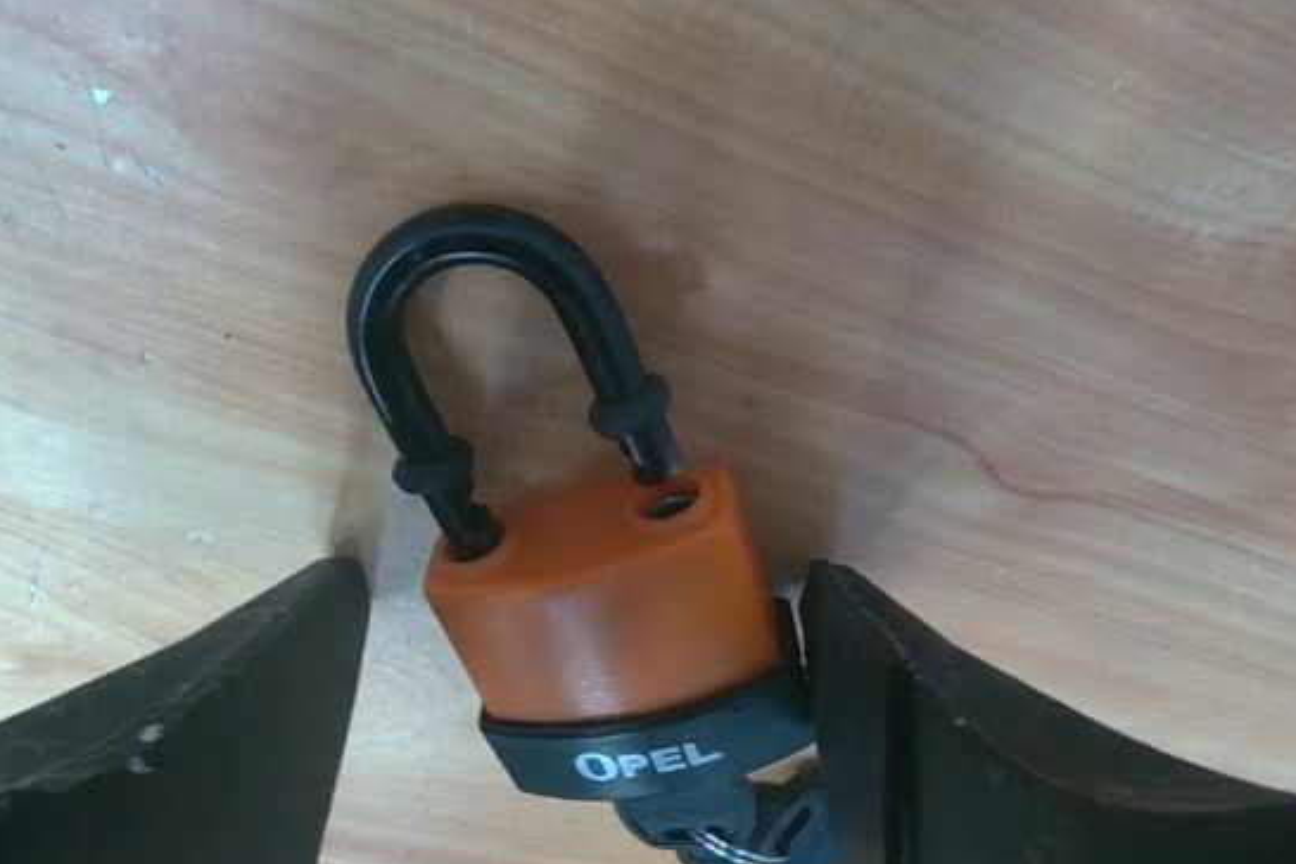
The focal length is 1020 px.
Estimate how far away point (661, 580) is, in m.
0.126
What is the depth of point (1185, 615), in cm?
16.1
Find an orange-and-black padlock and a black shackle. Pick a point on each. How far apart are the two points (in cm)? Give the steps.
Orange-and-black padlock: at (615, 623), depth ≈ 12.8 cm
Black shackle: at (461, 233), depth ≈ 11.3 cm
Offset across the image ≈ 4.8 cm
Depth offset = 12.8 - 11.3 = 1.5 cm
Straight-line distance = √(offset across the image² + depth offset²) = √(4.8² + 1.5²) = 5.0 cm
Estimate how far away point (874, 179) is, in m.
0.113
